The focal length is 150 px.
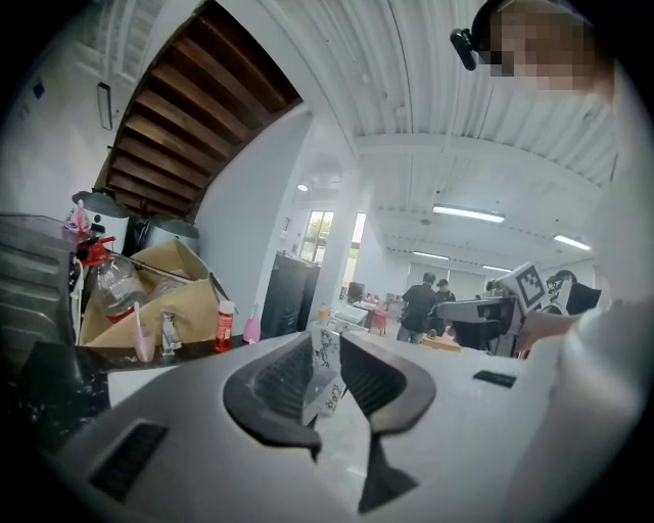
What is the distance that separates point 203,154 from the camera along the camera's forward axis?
1258mm

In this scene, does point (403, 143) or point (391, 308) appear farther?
point (391, 308)

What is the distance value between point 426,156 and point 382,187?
1.07 meters

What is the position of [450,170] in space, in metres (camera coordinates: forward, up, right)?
(1.621, 1.250, 1.739)

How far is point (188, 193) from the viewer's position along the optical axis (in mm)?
1531

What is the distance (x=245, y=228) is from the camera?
1.21 meters

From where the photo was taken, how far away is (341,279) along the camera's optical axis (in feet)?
6.03

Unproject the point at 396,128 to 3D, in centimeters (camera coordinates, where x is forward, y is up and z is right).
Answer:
(133.4, 148.6, 80.9)

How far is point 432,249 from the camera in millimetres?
4650

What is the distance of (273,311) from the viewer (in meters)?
1.30

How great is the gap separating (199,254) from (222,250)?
0.60 metres

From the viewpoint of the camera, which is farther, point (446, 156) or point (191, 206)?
point (191, 206)

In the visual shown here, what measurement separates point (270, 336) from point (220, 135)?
6.918 ft

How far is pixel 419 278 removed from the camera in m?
5.54

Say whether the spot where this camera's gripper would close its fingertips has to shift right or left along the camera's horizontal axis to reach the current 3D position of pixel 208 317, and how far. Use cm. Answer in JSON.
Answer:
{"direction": "left", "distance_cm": 49.4}

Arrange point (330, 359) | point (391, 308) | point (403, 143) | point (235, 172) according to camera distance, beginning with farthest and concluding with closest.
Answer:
point (391, 308)
point (235, 172)
point (403, 143)
point (330, 359)

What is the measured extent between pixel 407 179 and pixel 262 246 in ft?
7.92

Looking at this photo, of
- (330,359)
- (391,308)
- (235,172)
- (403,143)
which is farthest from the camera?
(391,308)

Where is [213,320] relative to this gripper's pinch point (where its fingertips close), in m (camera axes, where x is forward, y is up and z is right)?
(0.442, -0.208, -0.489)

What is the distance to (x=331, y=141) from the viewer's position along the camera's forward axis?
148.1cm

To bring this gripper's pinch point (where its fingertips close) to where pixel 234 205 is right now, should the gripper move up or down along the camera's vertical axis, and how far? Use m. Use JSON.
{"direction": "up", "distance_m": 0.599}

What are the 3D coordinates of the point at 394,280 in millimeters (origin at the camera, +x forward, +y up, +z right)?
(5741, -826, 2744)

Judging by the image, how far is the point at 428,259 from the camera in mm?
5303

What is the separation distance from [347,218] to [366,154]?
39.90 inches

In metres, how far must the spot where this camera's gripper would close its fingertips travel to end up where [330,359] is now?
1.32

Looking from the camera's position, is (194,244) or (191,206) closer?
(194,244)

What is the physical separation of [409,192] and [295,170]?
2305 millimetres
